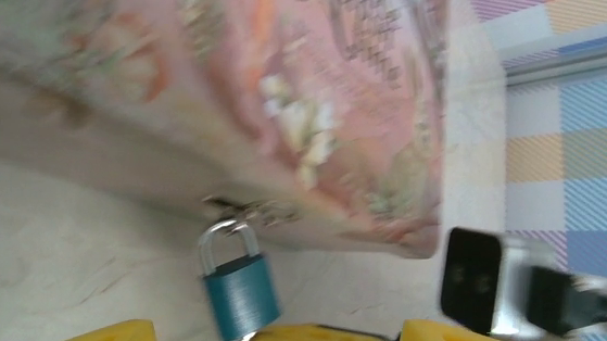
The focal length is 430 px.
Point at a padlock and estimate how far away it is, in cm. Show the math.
Location: (243, 302)
Edge pixels: (220, 222), (252, 332)
Size in the image = sqrt((252 - 220)**2 + (332 - 222)**2) = 115 px
Real size ~ 4.0 cm
Distance from the camera = focal length * real size / size in the image = 430 * 4.0 / 115 = 15.0 cm
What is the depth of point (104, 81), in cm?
8.7
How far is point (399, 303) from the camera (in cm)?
37.1
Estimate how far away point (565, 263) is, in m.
0.68
